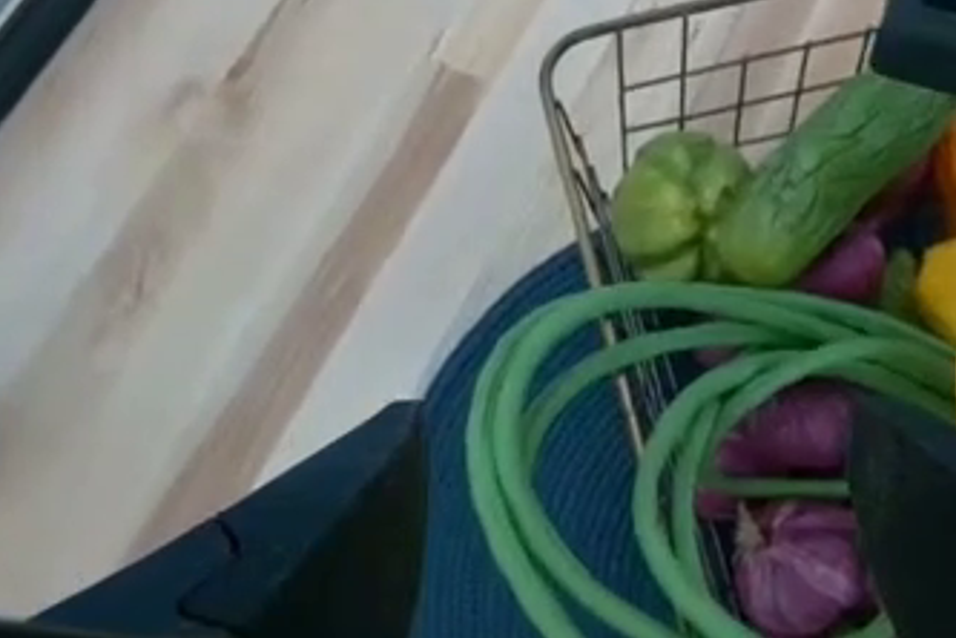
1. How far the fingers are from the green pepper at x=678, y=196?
Around 23.9 cm
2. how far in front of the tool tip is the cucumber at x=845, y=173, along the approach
Around 21.9 cm
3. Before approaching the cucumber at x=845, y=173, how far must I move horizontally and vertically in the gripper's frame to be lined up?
9.1 cm to the right, 2.0 cm down
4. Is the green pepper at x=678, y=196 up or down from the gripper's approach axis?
Down
